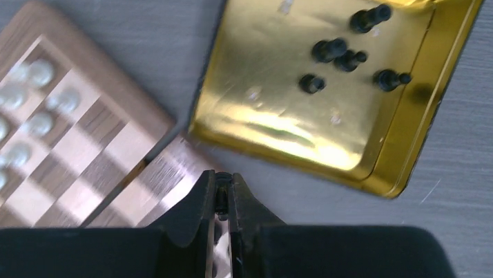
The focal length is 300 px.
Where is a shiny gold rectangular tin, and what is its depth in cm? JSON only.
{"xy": [346, 132], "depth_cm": 26.8}
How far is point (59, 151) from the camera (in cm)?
23.8
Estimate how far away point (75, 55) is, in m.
0.227
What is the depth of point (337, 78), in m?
0.260
